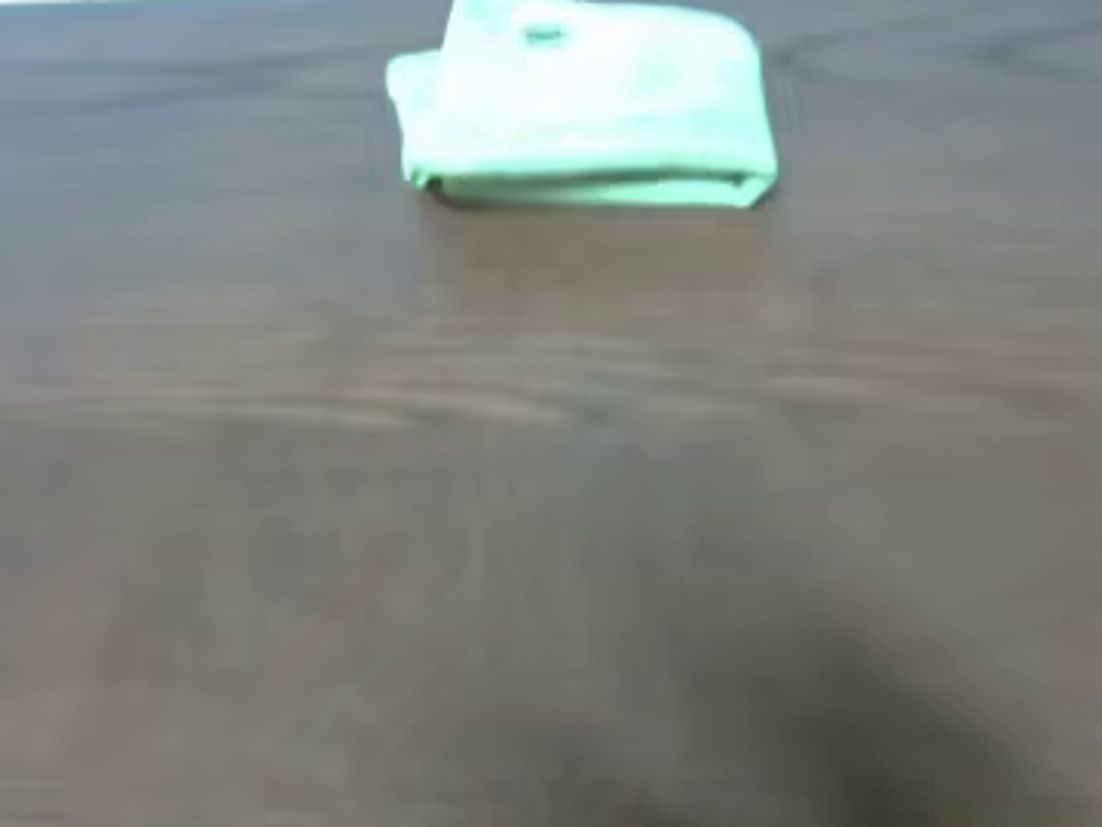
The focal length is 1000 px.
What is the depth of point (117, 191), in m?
0.452
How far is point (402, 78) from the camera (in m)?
0.443
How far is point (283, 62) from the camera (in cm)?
51.6
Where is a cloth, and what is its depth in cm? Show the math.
Position in the image: (573, 105)
Opposite edges: (389, 93), (763, 98)
Span in pixels = √((763 − 389)² + (98 − 93)²) = 374 px
Real span ≈ 16.4 cm
Distance from the camera = focal length × real span / span in pixels = 1000 × 16.4 / 374 = 43.9 cm
